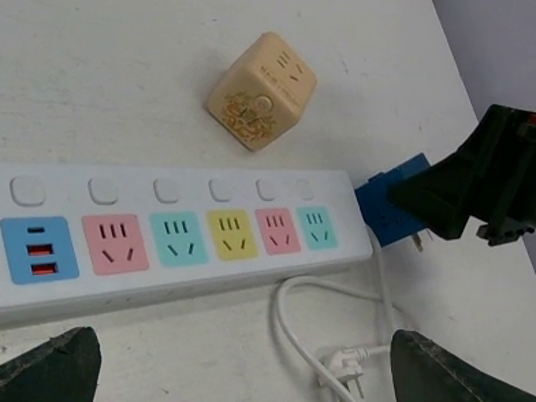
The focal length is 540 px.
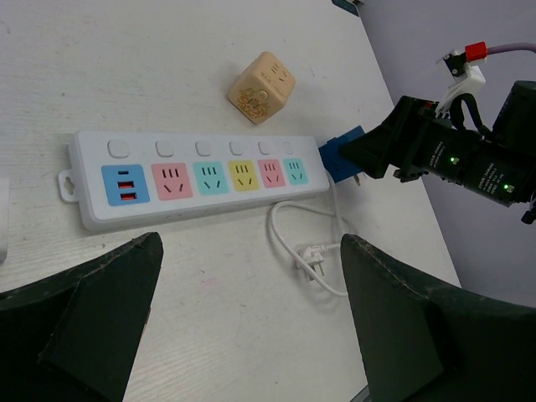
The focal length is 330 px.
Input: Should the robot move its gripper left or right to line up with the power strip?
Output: left
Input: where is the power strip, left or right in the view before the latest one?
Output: left
